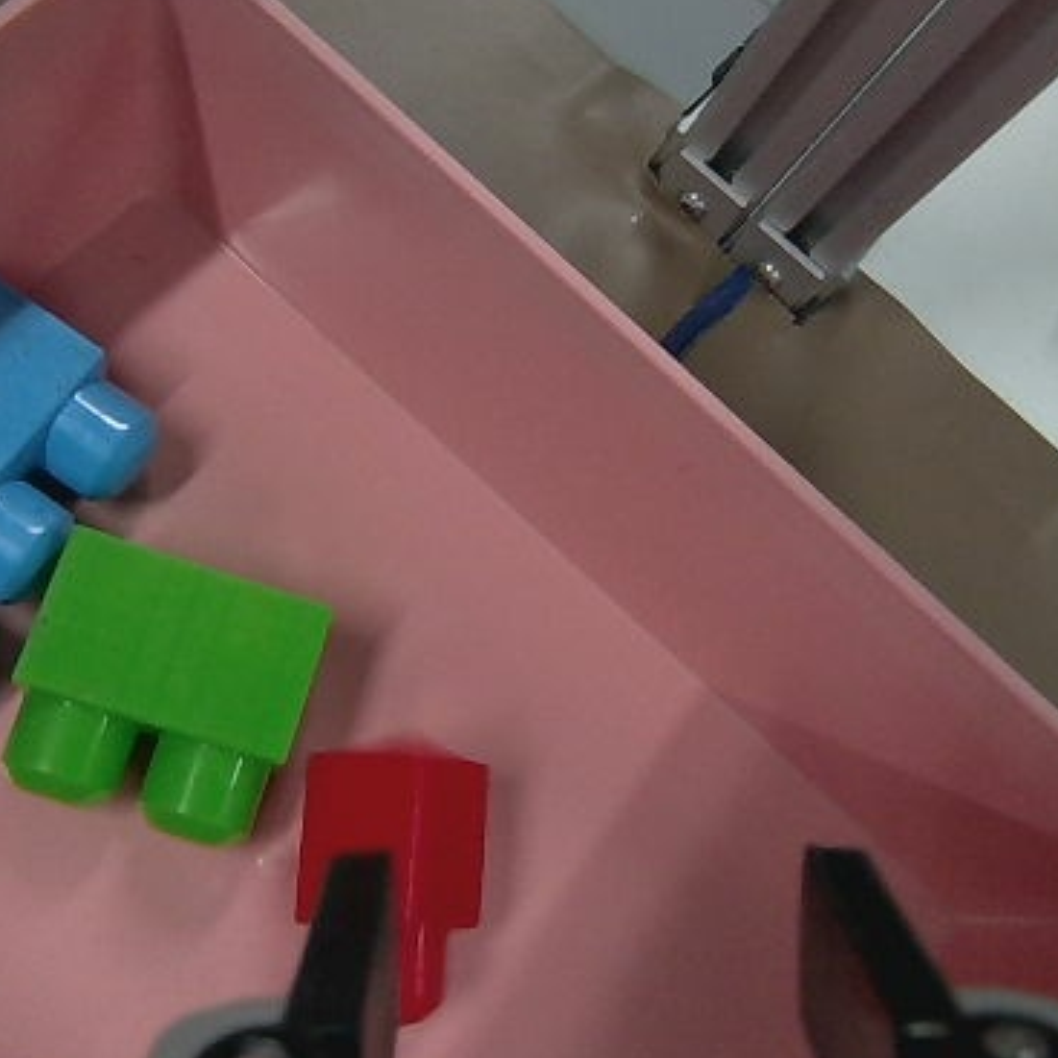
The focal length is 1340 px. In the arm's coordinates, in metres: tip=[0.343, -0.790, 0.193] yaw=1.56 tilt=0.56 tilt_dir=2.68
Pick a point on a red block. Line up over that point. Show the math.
Red block: at (407, 802)
Going straight down, the gripper lands at: (358, 961)
Offset right in the image: about 0.006 m
Offset up in the image: about 0.033 m
Image right, in the arm's axes = (cos(yaw), sin(yaw)) = (cos(1.56), sin(1.56)) = (0.011, 1.000)
Image up, in the arm's axes = (-sin(yaw), cos(yaw)) = (-1.000, 0.011)
Move = offset right * image right + offset up * image up = 0.006 * (0.011, 1.000) + 0.033 * (-1.000, 0.011) = (-0.033, 0.006) m
Goal = tip + move = (0.343, -0.790) + (-0.033, 0.006) = (0.310, -0.784) m
Distance to move = sqrt((-0.033)^2 + 0.006^2) = 0.034 m
Lined up to begin with (within 0.02 m)? 0.034 >= 0.02, so no
